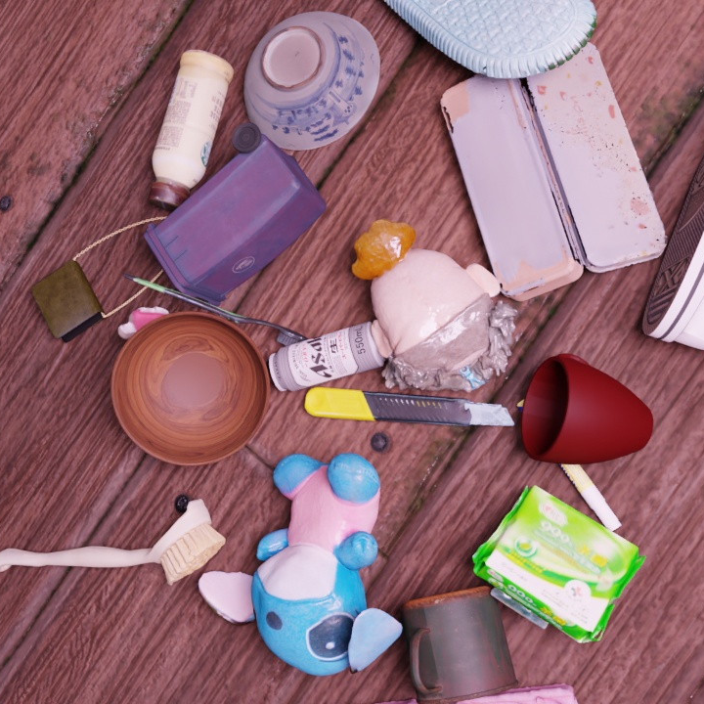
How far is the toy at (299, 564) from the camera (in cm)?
79.8
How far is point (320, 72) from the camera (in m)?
0.874
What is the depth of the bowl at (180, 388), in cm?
86.8
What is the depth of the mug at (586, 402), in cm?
75.0
